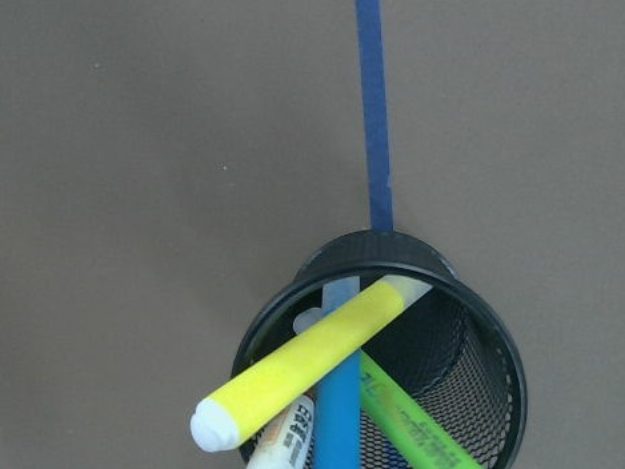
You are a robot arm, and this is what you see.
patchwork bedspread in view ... NO
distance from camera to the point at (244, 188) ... 27 centimetres
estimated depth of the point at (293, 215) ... 27 centimetres
